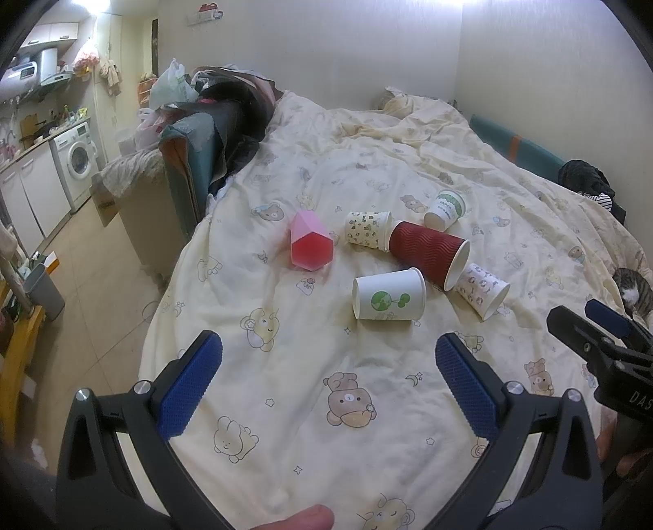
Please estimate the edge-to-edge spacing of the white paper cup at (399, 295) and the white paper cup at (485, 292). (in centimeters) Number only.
9

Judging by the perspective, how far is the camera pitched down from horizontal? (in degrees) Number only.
44

